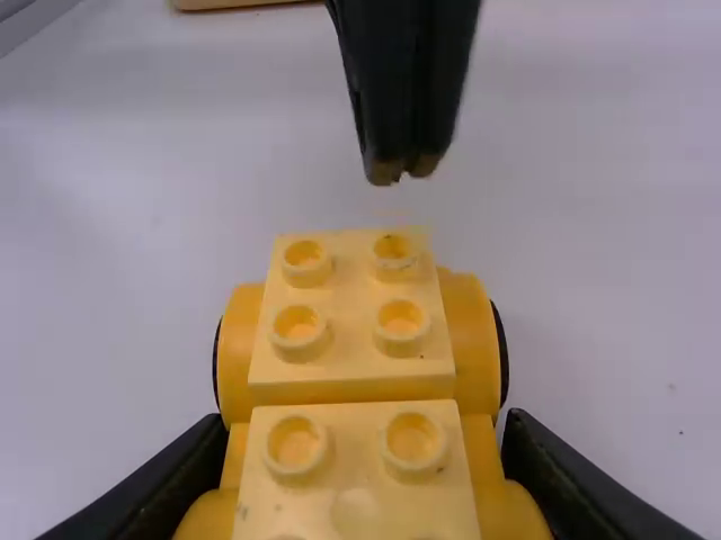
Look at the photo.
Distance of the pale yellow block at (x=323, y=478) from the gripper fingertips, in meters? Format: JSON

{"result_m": 0.04}

